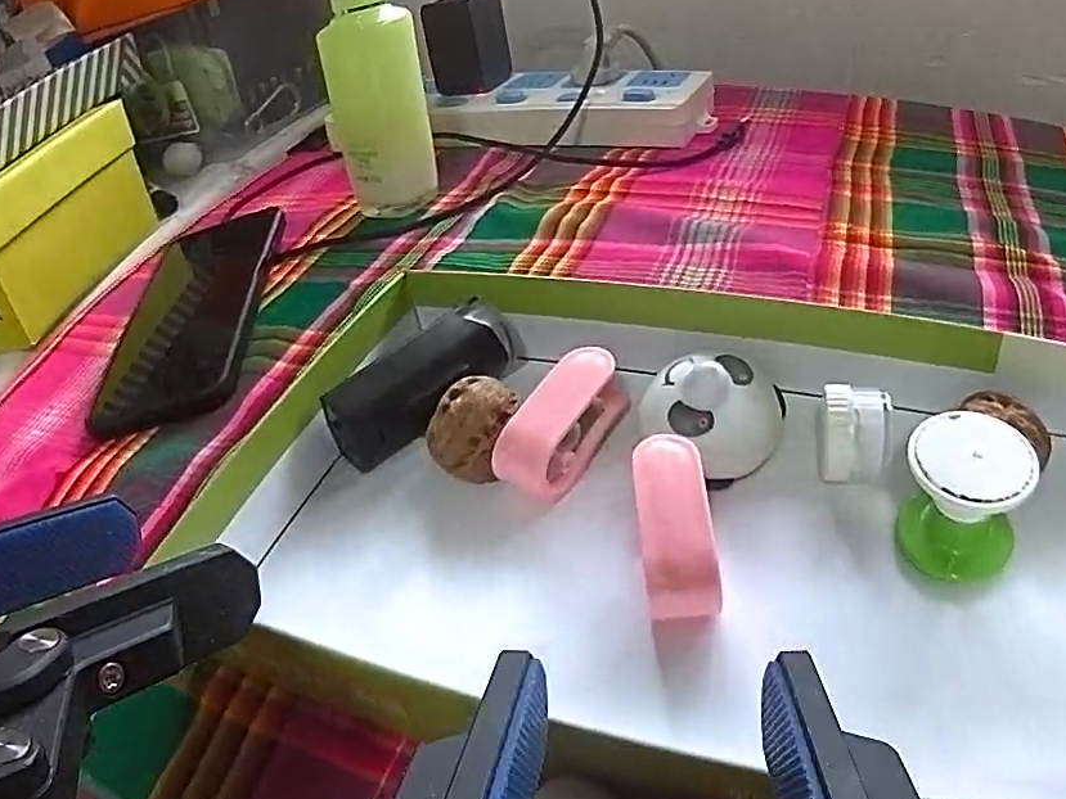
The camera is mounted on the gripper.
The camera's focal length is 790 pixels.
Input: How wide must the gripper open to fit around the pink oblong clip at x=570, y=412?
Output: 25 mm
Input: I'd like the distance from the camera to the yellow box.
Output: 322 mm
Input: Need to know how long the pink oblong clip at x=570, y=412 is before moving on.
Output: 49 mm
